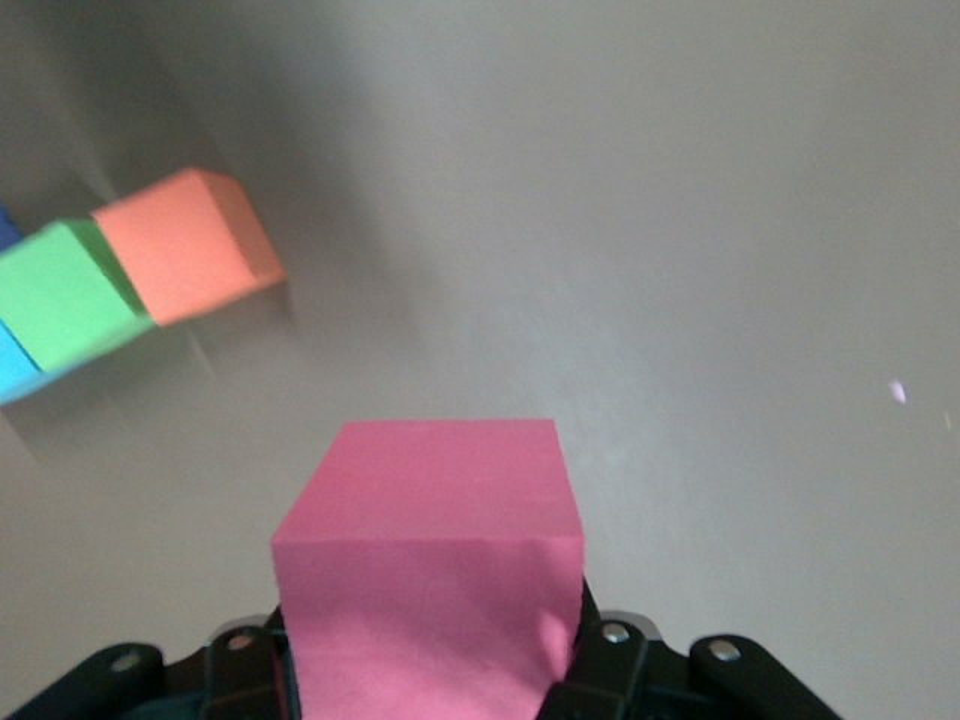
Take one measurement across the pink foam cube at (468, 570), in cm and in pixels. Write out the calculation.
Real size ≈ 5.7 cm
Endpoints: (276, 570), (582, 570)
Size in pixels = 582 - 276 = 306 px
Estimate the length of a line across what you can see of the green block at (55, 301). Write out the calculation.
Real size ≈ 6.4 cm
Endpoints: (9, 328), (119, 265)
Size in pixels = √((119 - 9)² + (328 - 265)²) = 127 px
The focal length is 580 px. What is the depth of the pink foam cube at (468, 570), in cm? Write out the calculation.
Distance = focal length × real size / size in pixels = 580 × 5.7 / 306 = 10.8 cm
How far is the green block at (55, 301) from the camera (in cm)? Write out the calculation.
Distance = focal length × real size / size in pixels = 580 × 6.4 / 127 = 29.2 cm
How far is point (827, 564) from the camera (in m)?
0.426
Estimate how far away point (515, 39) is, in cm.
34.1
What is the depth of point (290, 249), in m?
0.359
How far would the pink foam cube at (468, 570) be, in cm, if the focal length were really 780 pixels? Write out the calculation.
Distance = focal length × real size / size in pixels = 780 × 5.7 / 306 = 14.5 cm
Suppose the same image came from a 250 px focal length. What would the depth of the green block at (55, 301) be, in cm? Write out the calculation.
Distance = focal length × real size / size in pixels = 250 × 6.4 / 127 = 12.6 cm
